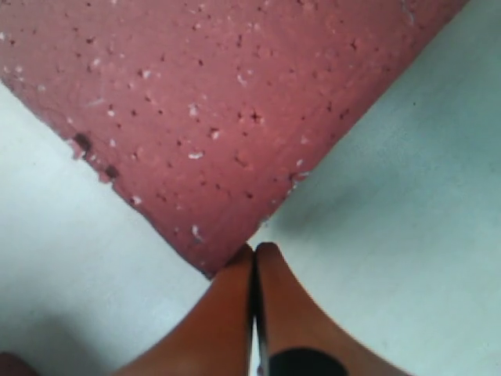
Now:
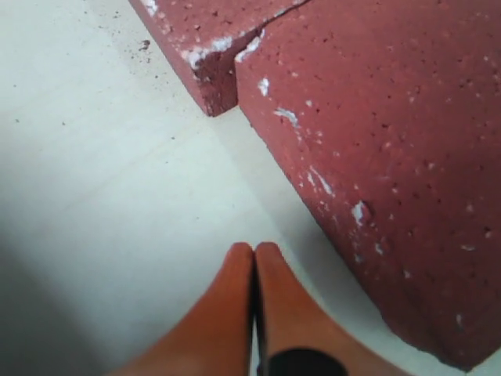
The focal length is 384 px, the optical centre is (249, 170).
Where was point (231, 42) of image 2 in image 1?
out of view
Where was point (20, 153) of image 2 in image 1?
out of view
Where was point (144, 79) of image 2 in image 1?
out of view
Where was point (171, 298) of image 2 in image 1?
[33, 254]
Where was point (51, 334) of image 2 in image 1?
out of view
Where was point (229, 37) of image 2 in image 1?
out of view
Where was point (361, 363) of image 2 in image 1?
on the gripper
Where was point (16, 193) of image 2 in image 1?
out of view
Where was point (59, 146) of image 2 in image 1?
out of view
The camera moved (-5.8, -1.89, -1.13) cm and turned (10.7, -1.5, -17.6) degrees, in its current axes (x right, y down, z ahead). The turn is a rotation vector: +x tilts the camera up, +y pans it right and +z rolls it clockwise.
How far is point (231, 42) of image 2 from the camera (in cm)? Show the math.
In image 1: out of view, so can't triangulate
Estimated depth ≈ 13.2 cm
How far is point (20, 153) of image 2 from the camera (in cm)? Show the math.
In image 1: out of view, so can't triangulate
Estimated depth ≈ 17.7 cm
